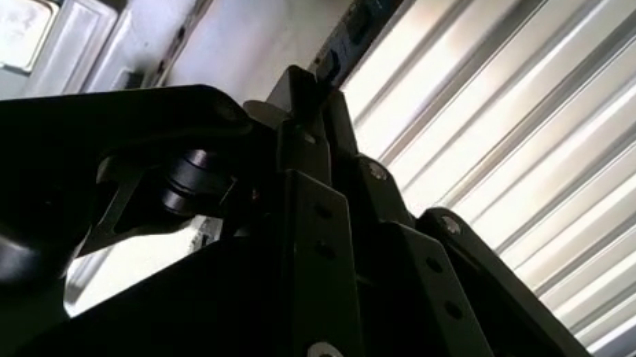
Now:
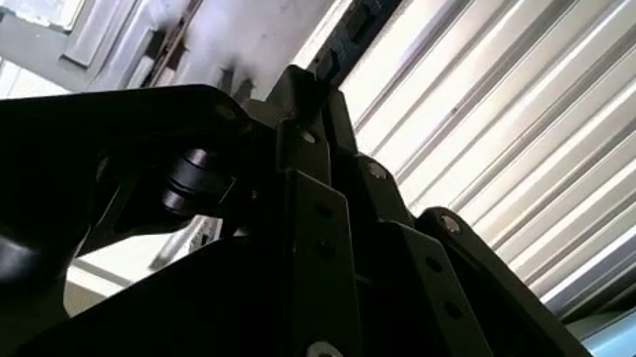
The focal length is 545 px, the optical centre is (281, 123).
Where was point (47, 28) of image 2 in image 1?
[1, 68]
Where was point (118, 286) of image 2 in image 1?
hidden
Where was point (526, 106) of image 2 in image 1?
[564, 159]
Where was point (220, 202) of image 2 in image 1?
on the gripper
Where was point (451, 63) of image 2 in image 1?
[479, 112]
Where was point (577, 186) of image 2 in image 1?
[616, 245]
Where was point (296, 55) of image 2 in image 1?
hidden
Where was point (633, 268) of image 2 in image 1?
out of view
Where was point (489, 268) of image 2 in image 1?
on the gripper
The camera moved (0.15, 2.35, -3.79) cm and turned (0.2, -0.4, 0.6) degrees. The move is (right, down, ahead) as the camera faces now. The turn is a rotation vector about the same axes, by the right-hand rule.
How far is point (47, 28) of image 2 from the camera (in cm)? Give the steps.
Match in image 1: (1, 68)
Lens distortion: small
Without the rotation = (1, 68) rotated by (-0.2, 0.4, -0.6) degrees = (5, 73)
Parallax in y = 73 − 28 = 45 px
Pixels from centre = 73 − 123 = -50 px
Depth = (focal length × move down − pixels from centre × move ahead) ÷ parallax = (545 × 2.35 − (-50) × (-3.79)) ÷ 45 = (1280.75 − 189.5) ÷ 45 = 1091.25 ÷ 45 = 24.2 cm
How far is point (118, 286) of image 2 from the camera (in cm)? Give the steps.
Match in image 1: hidden, so can't triangulate
Estimated depth ≈ 33.2 cm
